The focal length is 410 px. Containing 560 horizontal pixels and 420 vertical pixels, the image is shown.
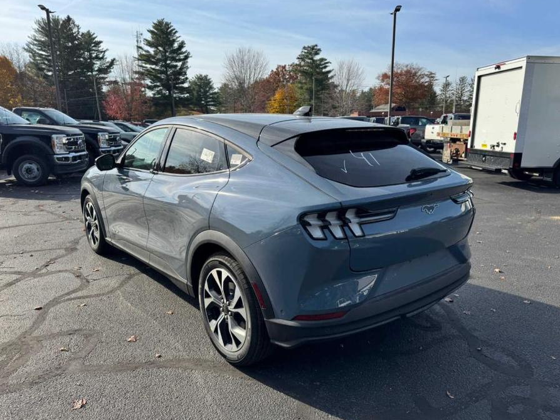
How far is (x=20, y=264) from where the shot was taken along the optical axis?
4.96 meters

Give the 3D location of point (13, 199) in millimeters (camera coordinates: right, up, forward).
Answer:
(-6057, 235, 9239)

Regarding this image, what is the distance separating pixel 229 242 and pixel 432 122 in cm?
2463

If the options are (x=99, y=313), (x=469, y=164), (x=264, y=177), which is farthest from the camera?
(x=469, y=164)

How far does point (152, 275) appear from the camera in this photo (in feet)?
15.0

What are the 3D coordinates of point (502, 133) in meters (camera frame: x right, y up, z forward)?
(5.89, 2.03, 10.81)

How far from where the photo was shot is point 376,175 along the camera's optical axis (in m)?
2.69

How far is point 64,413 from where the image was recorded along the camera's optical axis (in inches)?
95.4

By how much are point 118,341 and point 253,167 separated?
178 centimetres

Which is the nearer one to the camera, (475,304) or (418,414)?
(418,414)

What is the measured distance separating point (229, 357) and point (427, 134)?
18959 millimetres

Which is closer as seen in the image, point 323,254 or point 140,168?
point 323,254

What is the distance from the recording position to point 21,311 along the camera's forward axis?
3.73 metres

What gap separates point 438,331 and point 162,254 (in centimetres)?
243

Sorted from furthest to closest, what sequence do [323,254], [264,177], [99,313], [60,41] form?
[60,41] → [99,313] → [264,177] → [323,254]

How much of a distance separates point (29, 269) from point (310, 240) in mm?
4060

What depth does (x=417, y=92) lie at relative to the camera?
71077 mm

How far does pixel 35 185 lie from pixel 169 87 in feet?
163

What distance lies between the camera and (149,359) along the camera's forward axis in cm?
298

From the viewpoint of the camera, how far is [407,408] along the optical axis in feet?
8.08

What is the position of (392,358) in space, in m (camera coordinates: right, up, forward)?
(0.83, -1.09, 2.99)

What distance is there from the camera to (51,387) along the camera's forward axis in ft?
8.73
